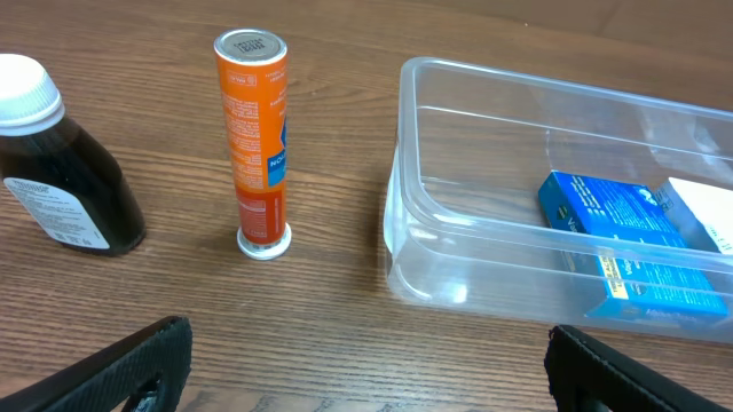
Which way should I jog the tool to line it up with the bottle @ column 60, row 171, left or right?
Left
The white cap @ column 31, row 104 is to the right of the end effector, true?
No
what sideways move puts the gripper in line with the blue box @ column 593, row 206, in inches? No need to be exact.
6 in to the right
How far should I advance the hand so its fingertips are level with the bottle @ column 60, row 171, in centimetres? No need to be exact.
Approx. 9 cm
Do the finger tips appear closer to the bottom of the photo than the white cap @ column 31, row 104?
Yes
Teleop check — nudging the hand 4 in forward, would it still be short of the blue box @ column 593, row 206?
Yes
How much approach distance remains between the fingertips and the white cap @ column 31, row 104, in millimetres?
Approx. 81 mm
